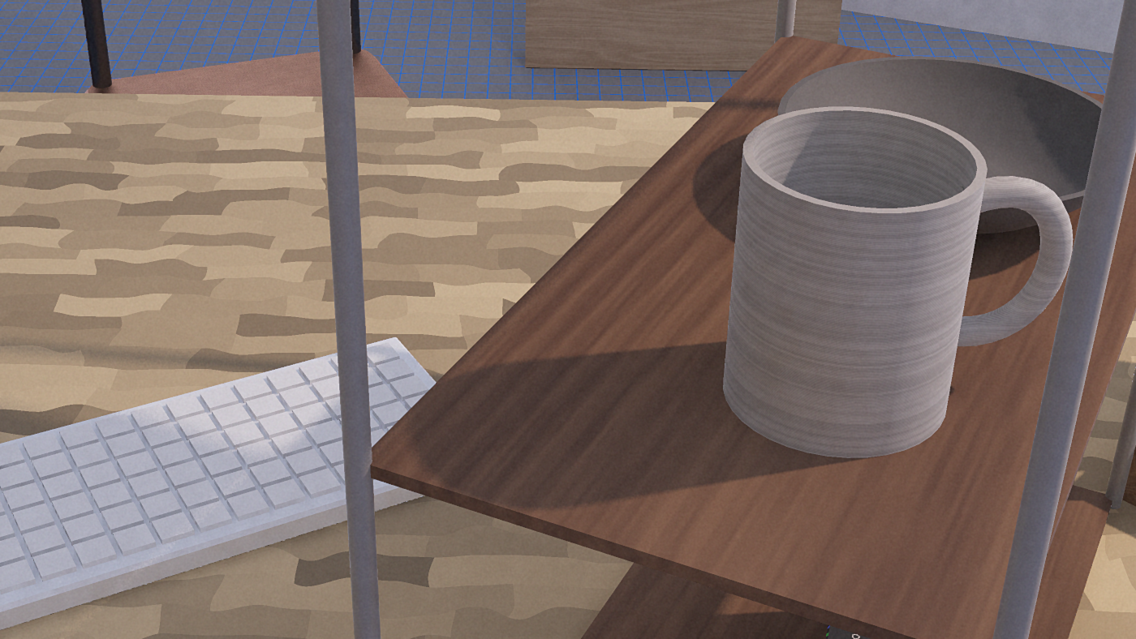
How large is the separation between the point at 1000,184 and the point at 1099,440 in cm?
43.9

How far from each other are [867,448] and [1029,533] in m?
0.108

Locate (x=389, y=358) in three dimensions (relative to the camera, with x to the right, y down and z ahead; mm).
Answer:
(-100, 22, 937)

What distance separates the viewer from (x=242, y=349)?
972 millimetres

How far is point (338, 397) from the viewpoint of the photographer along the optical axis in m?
0.903

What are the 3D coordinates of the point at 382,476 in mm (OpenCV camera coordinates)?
(-57, 48, 513)

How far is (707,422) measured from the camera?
536mm

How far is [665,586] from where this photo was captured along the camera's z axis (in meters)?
0.795

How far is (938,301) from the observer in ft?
1.641

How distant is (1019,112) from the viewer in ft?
2.314

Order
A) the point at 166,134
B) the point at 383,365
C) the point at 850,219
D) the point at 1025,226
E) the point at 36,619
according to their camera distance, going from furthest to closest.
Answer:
1. the point at 166,134
2. the point at 383,365
3. the point at 36,619
4. the point at 1025,226
5. the point at 850,219

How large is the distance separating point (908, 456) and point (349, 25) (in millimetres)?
220

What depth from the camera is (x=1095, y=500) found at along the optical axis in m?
0.859

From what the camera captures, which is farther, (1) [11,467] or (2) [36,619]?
(1) [11,467]

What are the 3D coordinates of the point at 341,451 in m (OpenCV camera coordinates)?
(-0.117, 0.068, 0.861)

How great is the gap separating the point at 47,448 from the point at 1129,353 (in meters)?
0.616

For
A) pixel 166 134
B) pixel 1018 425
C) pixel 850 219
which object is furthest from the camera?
pixel 166 134

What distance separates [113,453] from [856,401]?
0.473 meters

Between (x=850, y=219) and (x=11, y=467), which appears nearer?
(x=850, y=219)

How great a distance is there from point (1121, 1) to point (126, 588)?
344.6 cm

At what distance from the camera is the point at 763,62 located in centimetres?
79.0

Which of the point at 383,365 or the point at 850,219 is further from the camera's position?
the point at 383,365

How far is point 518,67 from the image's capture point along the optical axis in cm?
370.7
